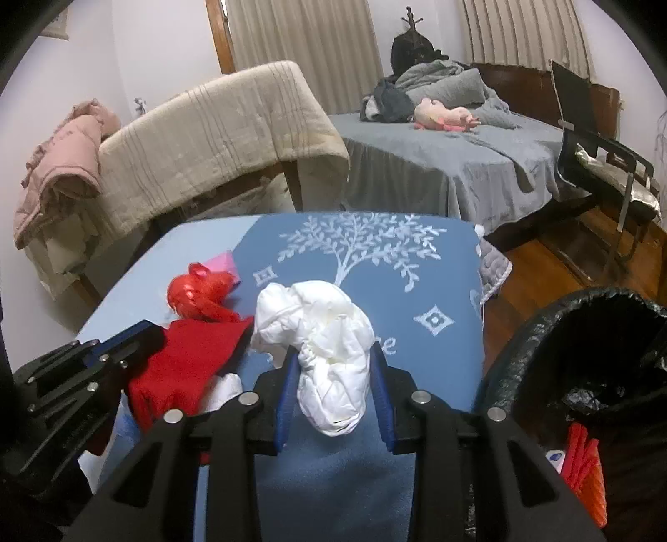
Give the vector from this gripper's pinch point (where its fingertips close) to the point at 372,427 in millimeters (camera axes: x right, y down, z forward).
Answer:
(24, 58, 21)

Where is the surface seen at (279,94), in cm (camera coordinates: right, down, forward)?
(-13.0, -45.5, 48.1)

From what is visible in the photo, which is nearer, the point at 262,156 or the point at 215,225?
the point at 215,225

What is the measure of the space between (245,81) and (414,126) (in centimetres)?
88.7

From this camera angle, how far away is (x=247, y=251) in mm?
337

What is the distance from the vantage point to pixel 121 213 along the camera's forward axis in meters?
0.501

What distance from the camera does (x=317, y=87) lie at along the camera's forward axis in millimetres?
1996

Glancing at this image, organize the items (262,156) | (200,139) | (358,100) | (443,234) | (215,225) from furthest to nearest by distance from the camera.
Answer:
1. (358,100)
2. (262,156)
3. (200,139)
4. (215,225)
5. (443,234)

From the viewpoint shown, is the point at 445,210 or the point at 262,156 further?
the point at 445,210

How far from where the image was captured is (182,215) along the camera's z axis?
1910mm

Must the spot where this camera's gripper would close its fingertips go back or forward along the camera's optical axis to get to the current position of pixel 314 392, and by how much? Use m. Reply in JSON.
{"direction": "back", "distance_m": 0.033}

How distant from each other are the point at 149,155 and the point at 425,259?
0.657 metres

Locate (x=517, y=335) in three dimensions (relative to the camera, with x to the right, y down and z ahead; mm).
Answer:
(149, 41, 166)

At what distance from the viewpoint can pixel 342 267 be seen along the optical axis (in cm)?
27.5

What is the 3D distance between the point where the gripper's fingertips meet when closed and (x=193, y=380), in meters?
0.095

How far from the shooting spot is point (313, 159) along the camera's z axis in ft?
1.907

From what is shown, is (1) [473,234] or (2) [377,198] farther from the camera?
(2) [377,198]

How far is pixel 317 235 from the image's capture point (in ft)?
1.086

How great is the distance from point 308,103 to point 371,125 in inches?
36.92

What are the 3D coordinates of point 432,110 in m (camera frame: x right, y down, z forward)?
(0.444, -0.782, 0.896)

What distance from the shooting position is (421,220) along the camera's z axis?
1.031 feet

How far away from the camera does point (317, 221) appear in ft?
1.162

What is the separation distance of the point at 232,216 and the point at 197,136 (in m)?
1.304

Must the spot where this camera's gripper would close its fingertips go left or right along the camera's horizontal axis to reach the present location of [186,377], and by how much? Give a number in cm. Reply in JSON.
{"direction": "left", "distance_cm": 9.6}

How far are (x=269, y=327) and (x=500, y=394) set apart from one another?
0.148 meters

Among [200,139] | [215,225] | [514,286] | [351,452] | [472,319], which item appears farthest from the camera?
[514,286]

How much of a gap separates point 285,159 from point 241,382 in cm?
56.3
